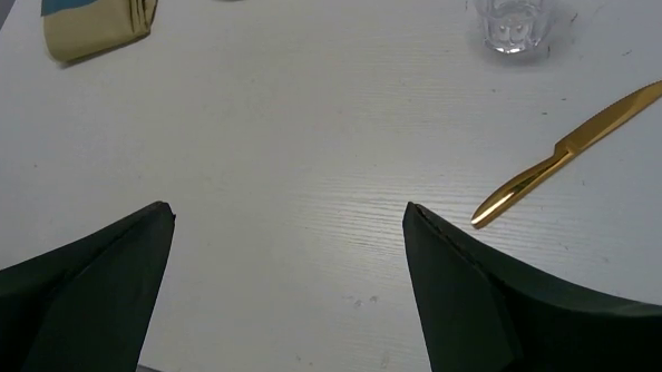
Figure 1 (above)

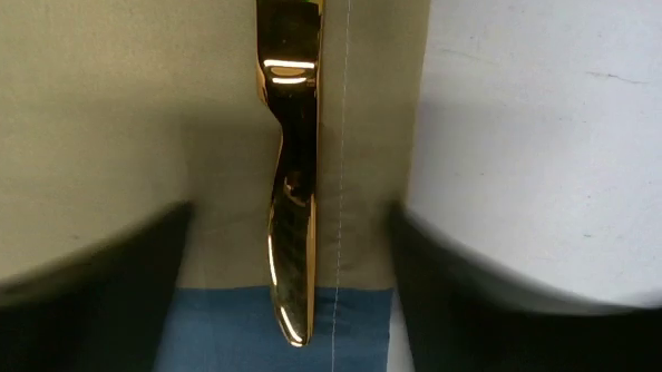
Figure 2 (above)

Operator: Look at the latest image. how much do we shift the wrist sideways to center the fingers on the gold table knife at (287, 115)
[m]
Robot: right by 0.001
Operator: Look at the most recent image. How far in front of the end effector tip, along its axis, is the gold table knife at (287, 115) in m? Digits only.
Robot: 0.014
